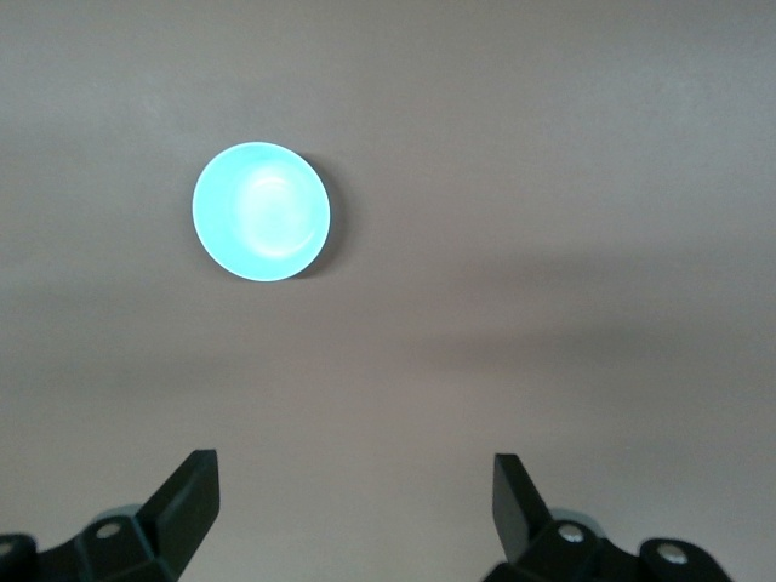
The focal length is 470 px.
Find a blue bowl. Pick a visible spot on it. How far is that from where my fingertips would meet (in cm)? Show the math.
Where the fingertips would meet: pixel (360, 463), depth ≈ 16.4 cm
Blue bowl: pixel (260, 209), depth ≈ 43.8 cm
Ahead = object depth - fingertip depth = 43.8 - 16.4 = 27.4 cm
Right of the fingertips ≈ -11.2 cm
Down from the fingertips ≈ -13.8 cm
Distance = sqrt(ahead^2 + right^2 + down^2) = sqrt(27.4^2 + (-11.2)^2 + (-13.8)^2) = 32.7 cm
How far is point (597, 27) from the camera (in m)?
0.407
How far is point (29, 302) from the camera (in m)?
0.464
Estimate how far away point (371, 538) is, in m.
0.526
